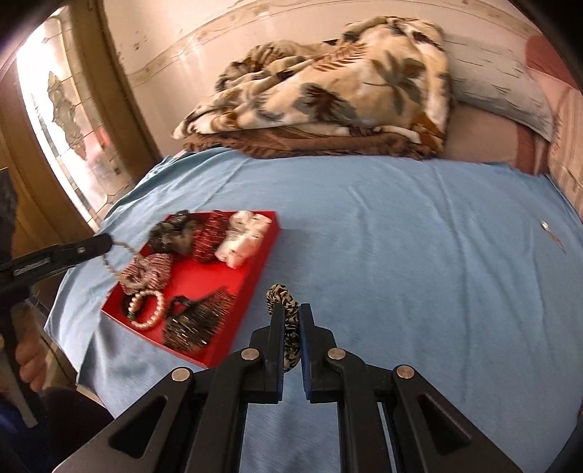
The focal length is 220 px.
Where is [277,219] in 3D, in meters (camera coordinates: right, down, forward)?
(-0.015, -0.050, 0.341)

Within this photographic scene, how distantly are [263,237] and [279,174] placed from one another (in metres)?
0.247

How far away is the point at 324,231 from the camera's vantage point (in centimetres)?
33.2

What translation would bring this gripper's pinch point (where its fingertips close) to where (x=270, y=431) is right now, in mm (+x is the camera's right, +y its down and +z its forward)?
(-17, 130, 29)

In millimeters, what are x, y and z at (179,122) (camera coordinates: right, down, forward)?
(-602, -718, 989)

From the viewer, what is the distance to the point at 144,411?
43 millimetres

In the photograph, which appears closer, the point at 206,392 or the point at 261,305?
the point at 206,392

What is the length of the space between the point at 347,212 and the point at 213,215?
0.212 m

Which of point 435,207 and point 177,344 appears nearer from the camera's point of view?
point 177,344

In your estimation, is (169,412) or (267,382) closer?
(169,412)

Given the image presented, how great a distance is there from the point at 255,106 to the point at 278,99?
72 mm

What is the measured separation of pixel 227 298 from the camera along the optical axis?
0.247m

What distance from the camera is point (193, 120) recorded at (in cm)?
67.6

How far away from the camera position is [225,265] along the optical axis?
319mm

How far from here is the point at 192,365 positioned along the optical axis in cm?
21.9

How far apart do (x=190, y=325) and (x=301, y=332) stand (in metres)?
0.156

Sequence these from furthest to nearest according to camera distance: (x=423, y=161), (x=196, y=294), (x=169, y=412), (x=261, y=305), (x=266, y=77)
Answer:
(x=266, y=77) → (x=423, y=161) → (x=196, y=294) → (x=261, y=305) → (x=169, y=412)

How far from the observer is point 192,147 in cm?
73.0

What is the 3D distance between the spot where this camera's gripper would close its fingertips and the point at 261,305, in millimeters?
145

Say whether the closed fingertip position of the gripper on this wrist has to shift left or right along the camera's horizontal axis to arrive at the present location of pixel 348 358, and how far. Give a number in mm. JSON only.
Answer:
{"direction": "right", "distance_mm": 22}

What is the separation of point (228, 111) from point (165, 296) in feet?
1.863

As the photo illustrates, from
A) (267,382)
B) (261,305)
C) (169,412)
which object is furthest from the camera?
(261,305)

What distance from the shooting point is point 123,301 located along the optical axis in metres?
0.296

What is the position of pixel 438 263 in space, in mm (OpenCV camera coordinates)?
(197, 15, 245)

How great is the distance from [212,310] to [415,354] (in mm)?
218

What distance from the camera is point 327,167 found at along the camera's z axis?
46.8 cm

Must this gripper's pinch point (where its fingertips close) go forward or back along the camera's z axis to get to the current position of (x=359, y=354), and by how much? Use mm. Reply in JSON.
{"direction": "forward", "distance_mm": 70}
